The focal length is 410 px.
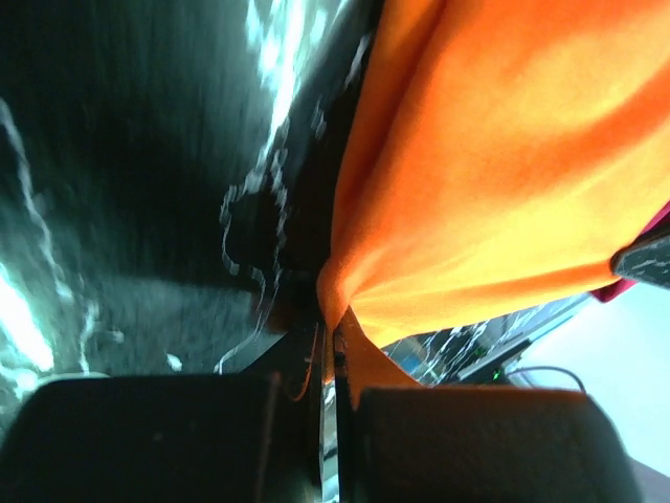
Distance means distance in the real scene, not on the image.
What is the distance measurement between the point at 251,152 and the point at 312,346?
0.05 metres

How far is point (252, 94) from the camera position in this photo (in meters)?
0.07

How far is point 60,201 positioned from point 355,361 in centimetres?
6.4

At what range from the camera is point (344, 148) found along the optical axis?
0.10 m

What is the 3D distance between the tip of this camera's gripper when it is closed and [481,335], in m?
0.28

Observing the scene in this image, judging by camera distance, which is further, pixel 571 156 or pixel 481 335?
pixel 481 335

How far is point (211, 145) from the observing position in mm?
78

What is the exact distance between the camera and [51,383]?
3.4 centimetres

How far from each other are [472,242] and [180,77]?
0.11 meters

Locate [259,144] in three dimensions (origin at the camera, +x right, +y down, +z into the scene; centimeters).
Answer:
(-1.6, -2.3, 8.4)

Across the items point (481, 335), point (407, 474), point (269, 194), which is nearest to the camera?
point (407, 474)

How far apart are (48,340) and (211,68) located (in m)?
0.07

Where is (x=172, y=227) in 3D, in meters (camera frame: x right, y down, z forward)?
(-0.036, -0.006, 0.088)

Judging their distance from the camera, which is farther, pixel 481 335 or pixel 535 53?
pixel 481 335

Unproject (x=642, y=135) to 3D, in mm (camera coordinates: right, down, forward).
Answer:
(105, -41, 139)

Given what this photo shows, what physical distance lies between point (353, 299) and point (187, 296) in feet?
0.17

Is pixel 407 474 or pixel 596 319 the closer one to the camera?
pixel 407 474

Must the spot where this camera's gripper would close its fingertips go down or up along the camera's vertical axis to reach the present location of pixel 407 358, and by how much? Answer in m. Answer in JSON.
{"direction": "down", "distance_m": 0.055}

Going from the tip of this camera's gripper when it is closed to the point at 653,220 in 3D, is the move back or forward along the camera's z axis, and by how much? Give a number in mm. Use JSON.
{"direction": "forward", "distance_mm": 56}

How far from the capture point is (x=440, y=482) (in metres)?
0.03

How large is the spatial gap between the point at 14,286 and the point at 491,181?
0.403 ft

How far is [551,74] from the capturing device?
0.10 m

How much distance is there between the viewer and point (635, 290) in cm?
68.7

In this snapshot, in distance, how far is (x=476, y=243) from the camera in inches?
5.72

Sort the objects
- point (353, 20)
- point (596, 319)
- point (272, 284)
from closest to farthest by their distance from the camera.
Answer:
1. point (353, 20)
2. point (272, 284)
3. point (596, 319)

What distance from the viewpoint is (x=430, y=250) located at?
0.14m

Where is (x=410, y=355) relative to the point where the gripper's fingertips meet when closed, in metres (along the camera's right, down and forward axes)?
(0.055, 0.052, 0.142)
